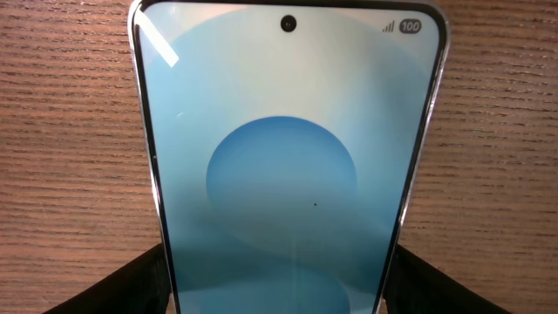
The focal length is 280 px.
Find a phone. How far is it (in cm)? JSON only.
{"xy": [288, 84], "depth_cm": 6.7}
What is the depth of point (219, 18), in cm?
6.2
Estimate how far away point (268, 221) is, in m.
0.08
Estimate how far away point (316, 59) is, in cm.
6.5
